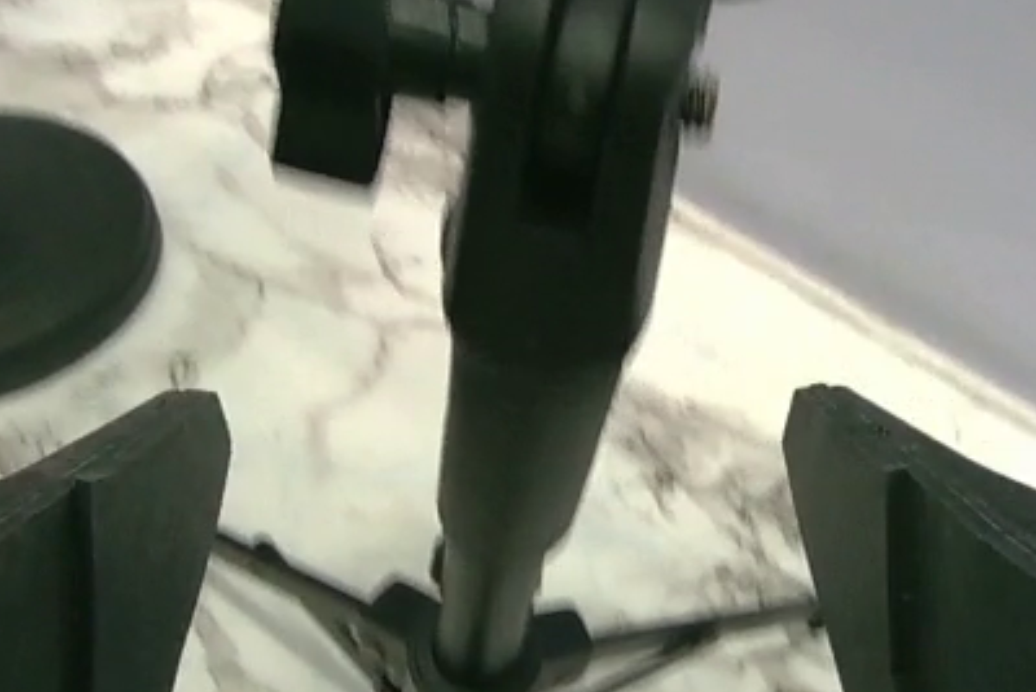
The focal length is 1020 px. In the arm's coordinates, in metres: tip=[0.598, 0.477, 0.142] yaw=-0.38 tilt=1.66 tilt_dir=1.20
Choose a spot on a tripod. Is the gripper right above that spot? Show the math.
Tripod: pixel (576, 73)
Spot straight below the gripper: (504, 414)
Error right in the image: about -0.002 m
Error up in the image: about -0.022 m (measured in the arm's xy plane; from this camera angle, the point appears above the landing spot)
Image right, in the arm's axes = (cos(yaw), sin(yaw)) = (cos(-0.38), sin(-0.38)) = (0.929, -0.371)
Image up, in the arm's axes = (-sin(yaw), cos(yaw)) = (0.371, 0.929)
Move = error right * image right + error up * image up = -0.002 * (0.929, -0.371) + (-0.022) * (0.371, 0.929) = (-0.010, -0.020) m
Target = tip + move = (0.598, 0.477) + (-0.010, -0.020) = (0.588, 0.457) m
Distance to move = sqrt((-0.010)^2 + (-0.020)^2) = 0.022 m
Lined up (within 0.02 m)? 0.022 >= 0.02, so no
